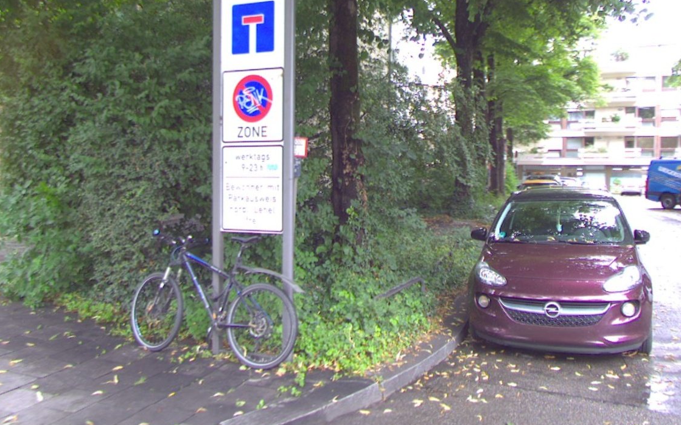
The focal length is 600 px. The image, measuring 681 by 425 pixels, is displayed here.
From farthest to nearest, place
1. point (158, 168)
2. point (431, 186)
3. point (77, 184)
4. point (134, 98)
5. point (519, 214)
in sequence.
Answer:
point (431, 186), point (519, 214), point (77, 184), point (134, 98), point (158, 168)

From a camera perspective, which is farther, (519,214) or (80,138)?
(519,214)

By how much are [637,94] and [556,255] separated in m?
57.5

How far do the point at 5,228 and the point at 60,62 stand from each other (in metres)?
1.95

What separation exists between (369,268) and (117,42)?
3675mm

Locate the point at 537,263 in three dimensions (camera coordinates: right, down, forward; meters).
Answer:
(1.86, 0.46, 5.70)

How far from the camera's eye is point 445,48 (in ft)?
18.4

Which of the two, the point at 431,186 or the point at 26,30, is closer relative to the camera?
the point at 26,30

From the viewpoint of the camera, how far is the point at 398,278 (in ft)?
25.2

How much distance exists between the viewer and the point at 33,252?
23.2 feet

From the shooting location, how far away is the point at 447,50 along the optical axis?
5747mm

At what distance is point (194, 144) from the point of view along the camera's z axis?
603 centimetres

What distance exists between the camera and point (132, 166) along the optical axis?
5.98 m

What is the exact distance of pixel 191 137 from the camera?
6.21 m

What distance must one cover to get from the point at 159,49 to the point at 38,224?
2.49 meters

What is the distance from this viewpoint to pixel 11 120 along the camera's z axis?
7535 mm

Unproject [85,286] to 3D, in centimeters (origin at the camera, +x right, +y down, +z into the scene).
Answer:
(-296, 82, 706)

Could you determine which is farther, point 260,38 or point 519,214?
point 519,214

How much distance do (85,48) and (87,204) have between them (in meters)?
1.62

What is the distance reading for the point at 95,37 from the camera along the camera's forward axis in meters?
6.79

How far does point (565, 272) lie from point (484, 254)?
0.81 meters

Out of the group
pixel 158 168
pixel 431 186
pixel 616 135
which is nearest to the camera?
pixel 158 168

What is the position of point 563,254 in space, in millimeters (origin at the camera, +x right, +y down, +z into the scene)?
(2095, 376, 5684)
